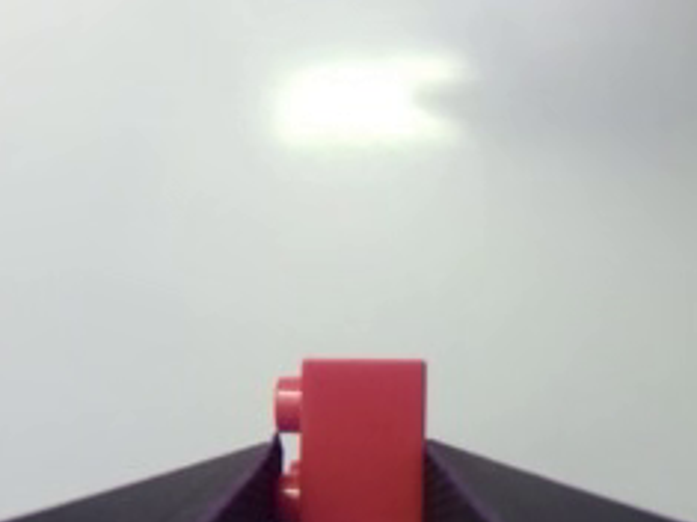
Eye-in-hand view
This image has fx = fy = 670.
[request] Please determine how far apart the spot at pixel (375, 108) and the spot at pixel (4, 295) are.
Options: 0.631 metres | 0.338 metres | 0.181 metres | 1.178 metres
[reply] 0.181 metres
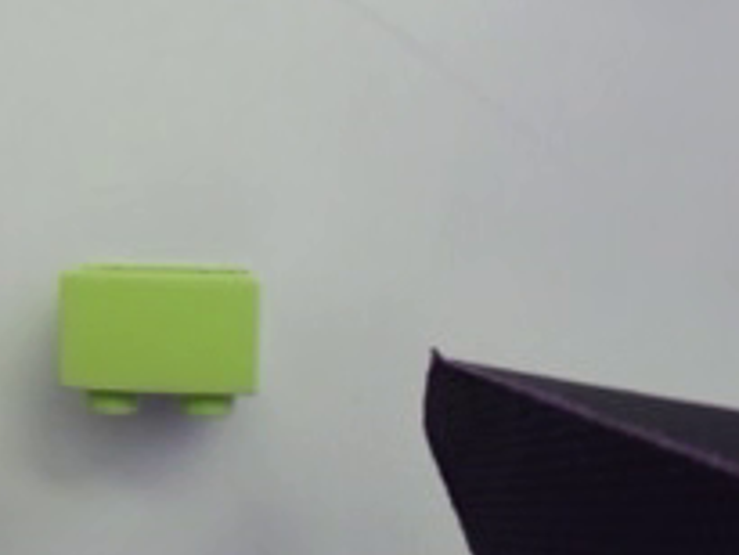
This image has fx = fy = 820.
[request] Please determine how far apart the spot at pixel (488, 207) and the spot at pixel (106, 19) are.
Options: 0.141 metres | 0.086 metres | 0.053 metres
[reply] 0.086 metres
